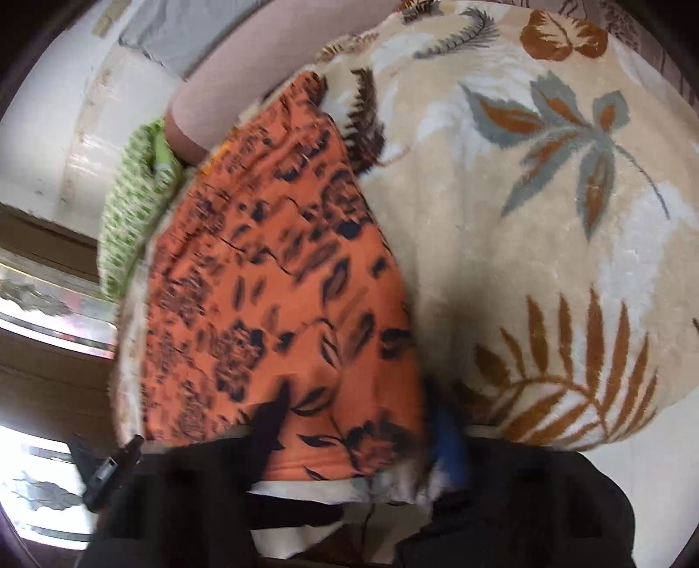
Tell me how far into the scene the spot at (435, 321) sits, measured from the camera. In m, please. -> 0.135 metres
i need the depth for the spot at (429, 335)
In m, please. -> 0.136 metres
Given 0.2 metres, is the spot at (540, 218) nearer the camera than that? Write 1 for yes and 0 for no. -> 1
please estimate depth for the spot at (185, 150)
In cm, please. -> 55.2 centimetres
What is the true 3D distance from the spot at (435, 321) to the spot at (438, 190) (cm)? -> 8.1 centimetres
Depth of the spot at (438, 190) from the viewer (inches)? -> 5.9 inches
